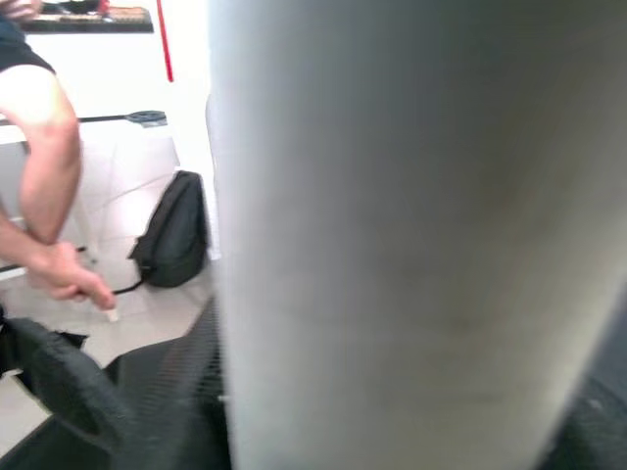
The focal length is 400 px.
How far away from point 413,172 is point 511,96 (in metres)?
0.012

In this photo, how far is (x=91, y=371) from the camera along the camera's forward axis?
14.1 centimetres

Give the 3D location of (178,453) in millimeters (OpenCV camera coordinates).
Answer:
(-19, 31, 56)

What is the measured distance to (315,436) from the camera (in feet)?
0.199

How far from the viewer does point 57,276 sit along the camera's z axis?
85.6 centimetres

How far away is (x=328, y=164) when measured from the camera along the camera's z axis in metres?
0.046

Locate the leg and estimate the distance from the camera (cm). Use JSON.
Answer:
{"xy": [392, 236], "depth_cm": 4.7}

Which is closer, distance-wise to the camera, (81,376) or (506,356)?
(506,356)

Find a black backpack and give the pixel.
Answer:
(175, 236)

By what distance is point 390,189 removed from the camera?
45 mm

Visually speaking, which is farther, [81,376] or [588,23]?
[81,376]

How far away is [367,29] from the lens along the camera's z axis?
0.132 ft

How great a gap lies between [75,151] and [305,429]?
93.5cm

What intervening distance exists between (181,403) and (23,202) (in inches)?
37.91

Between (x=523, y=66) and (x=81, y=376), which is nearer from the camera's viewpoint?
(x=523, y=66)

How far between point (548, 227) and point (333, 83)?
0.097 ft

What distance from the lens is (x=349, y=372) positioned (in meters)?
0.055

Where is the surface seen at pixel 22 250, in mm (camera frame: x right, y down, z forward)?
(-615, 39, 829)

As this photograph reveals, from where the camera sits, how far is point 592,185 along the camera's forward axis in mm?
45
